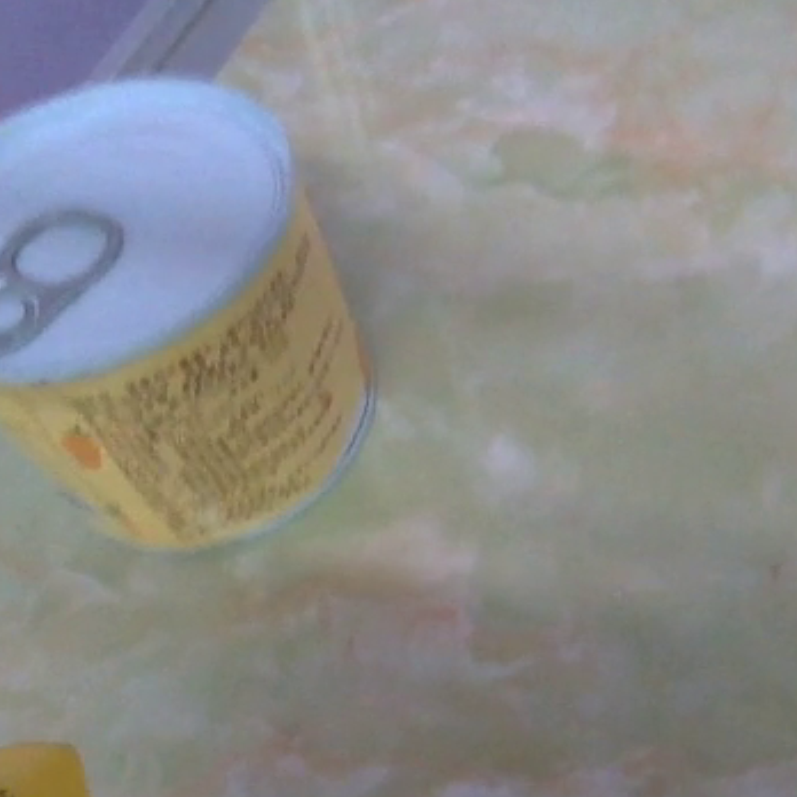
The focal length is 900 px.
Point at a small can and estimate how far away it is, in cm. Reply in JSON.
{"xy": [136, 319], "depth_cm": 14.6}
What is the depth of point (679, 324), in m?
0.21
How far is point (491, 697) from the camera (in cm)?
16.9
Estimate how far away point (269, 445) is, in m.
0.17
